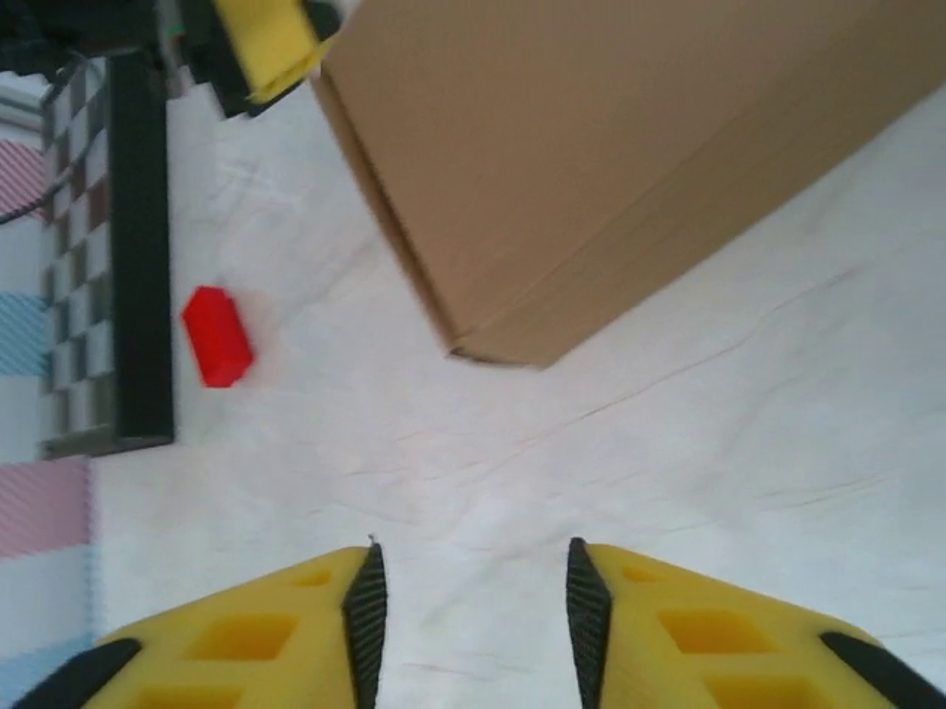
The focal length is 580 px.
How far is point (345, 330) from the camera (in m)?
0.325
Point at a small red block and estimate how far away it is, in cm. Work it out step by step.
Pixel: (218, 336)
Edge pixels: (201, 285), (233, 384)
Span in pixels = √((233 − 201)² + (384 − 285)²) = 104 px
Real span ≈ 6.9 cm
Distance from the camera = focal length × real span ÷ span in pixels = 580 × 6.9 ÷ 104 = 38.5 cm
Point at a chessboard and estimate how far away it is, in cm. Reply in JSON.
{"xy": [104, 251], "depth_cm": 45.0}
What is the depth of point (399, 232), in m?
0.219
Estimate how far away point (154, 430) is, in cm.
43.6
